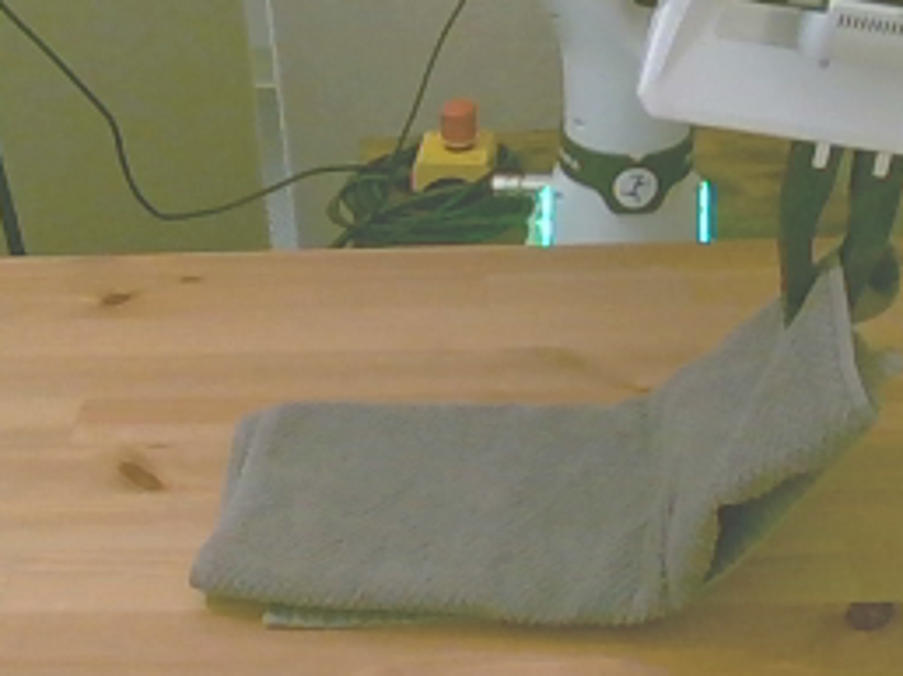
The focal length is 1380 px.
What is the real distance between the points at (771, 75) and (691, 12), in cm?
4.6
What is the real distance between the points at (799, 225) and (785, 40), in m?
0.09
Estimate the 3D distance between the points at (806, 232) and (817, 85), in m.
0.07
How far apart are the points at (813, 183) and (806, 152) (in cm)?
1.5
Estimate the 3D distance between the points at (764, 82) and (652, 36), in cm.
5.3
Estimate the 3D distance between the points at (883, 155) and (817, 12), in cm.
7.4
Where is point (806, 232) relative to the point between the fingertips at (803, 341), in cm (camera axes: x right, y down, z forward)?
-0.7, -5.0, -2.9
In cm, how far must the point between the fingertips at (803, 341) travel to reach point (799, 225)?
6.2
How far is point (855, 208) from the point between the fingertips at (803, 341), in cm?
7.1
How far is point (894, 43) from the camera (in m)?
0.60
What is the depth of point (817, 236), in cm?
63.2
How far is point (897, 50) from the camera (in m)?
0.60
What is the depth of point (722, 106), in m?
0.61
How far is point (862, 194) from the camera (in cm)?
62.4
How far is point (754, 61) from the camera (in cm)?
60.1
